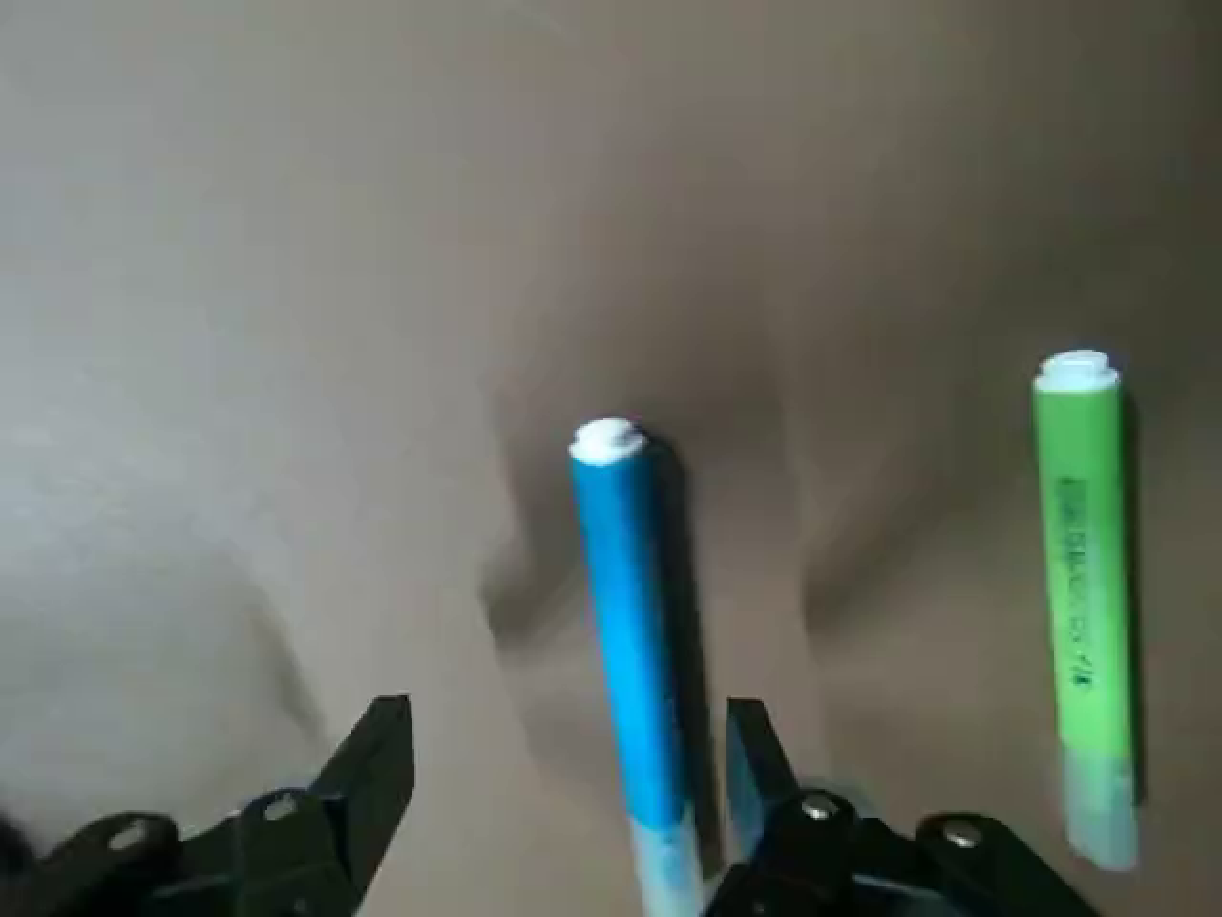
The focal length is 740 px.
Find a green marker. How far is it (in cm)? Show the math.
Pixel: (1081, 595)
Edges: (1049, 613), (1136, 607)
Size in pixels = sqrt((1136 - 1049)^2 + (613 - 607)^2) = 87 px
True size: about 1.9 cm
Depth = focal length * true size / size in pixels = 740 * 1.9 / 87 = 16.2 cm
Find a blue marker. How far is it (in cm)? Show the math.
Pixel: (632, 631)
Edges: (606, 672), (668, 665)
Size in pixels = sqrt((668 - 606)^2 + (672 - 665)^2) = 62 px
True size: about 1.4 cm
Depth = focal length * true size / size in pixels = 740 * 1.4 / 62 = 16.7 cm
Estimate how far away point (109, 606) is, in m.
0.17
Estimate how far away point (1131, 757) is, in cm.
17.8
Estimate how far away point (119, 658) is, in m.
0.17
